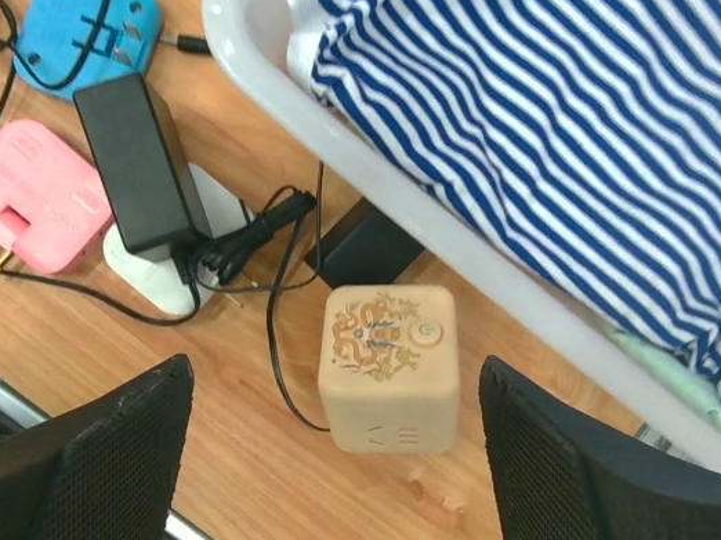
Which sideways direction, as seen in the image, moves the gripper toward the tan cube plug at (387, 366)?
right
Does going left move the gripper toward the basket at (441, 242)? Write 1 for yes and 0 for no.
0
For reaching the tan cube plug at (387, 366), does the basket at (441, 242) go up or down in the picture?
down
